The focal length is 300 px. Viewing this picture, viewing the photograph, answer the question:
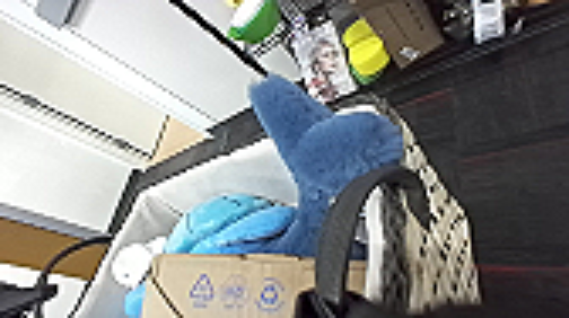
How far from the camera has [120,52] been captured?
1.643 m

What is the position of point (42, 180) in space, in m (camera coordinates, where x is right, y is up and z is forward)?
(-1.978, -0.164, 2.489)

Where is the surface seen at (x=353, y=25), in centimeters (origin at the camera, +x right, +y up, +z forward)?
(28.1, 49.3, 106.5)

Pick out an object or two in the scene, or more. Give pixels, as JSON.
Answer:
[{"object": "beige woven basket", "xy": [425, 211]}, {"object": "brown box", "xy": [245, 282]}]

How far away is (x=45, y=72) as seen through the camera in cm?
251.2

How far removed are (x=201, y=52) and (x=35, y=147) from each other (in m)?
1.933

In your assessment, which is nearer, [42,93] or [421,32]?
[421,32]

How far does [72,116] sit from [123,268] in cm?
286.9

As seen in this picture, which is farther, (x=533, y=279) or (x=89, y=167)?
(x=89, y=167)

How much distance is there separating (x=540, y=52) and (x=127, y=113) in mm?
3112

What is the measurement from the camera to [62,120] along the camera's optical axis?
259.8 cm

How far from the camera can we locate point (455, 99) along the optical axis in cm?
104.8

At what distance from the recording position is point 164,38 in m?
1.525

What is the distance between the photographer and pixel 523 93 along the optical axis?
89.8 cm

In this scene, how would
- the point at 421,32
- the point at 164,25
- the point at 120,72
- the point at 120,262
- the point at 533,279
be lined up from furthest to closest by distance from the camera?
the point at 120,72 → the point at 164,25 → the point at 421,32 → the point at 533,279 → the point at 120,262

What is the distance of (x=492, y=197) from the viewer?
83.9cm

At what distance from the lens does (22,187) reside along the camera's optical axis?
239.3cm

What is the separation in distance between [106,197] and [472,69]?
9.953 ft
